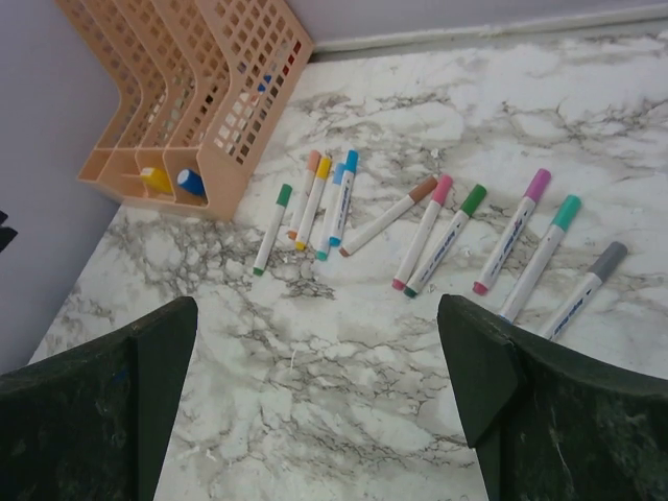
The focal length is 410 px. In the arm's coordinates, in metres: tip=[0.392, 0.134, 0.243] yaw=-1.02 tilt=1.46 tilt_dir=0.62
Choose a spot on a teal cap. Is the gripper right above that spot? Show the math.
Teal cap: pixel (571, 204)
Where the gripper would land: (471, 408)
Error right in the picture ≈ 0.112 m
Error up in the picture ≈ 0.141 m
Picture right, in the arm's axes = (cos(yaw), sin(yaw)) = (cos(-1.02), sin(-1.02)) = (0.523, -0.852)
Picture up, in the arm's axes = (-sin(yaw), cos(yaw)) = (0.852, 0.523)
Move = error right · picture right + error up · picture up = 0.112 · (0.523, -0.852) + 0.141 · (0.852, 0.523) = (0.179, -0.022) m
Goal = tip + move = (0.392, 0.134) + (0.179, -0.022) = (0.571, 0.112) m
Length of the move = √(0.179² + (-0.022)²) = 0.180 m
Lined up (within 0.02 m)? 0.180 ≥ 0.02, so no
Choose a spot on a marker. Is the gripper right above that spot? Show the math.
Marker: pixel (534, 192)
Where the gripper would land: (471, 408)
Error right in the picture ≈ 0.090 m
Error up in the picture ≈ 0.163 m
Picture right, in the arm's axes = (cos(yaw), sin(yaw)) = (cos(-1.02), sin(-1.02)) = (0.523, -0.852)
Picture up, in the arm's axes = (-sin(yaw), cos(yaw)) = (0.852, 0.523)
Move = error right · picture right + error up · picture up = 0.090 · (0.523, -0.852) + 0.163 · (0.852, 0.523) = (0.186, 0.009) m
Goal = tip + move = (0.392, 0.134) + (0.186, 0.009) = (0.578, 0.143) m
Length of the move = √(0.186² + 0.009²) = 0.186 m
Lined up (within 0.02 m)? 0.186 ≥ 0.02, so no
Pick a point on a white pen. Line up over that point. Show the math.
White pen: pixel (409, 261)
Where the gripper would land: (471, 408)
Error right in the picture ≈ -0.029 m
Error up in the picture ≈ 0.132 m
Picture right, in the arm's axes = (cos(yaw), sin(yaw)) = (cos(-1.02), sin(-1.02)) = (0.523, -0.852)
Picture up, in the arm's axes = (-sin(yaw), cos(yaw)) = (0.852, 0.523)
Move = error right · picture right + error up · picture up = -0.029 · (0.523, -0.852) + 0.132 · (0.852, 0.523) = (0.097, 0.094) m
Goal = tip + move = (0.392, 0.134) + (0.097, 0.094) = (0.489, 0.228) m
Length of the move = √(0.097² + 0.094²) = 0.135 m
Lined up to begin with (within 0.02 m)? 0.135 ≥ 0.02, so no
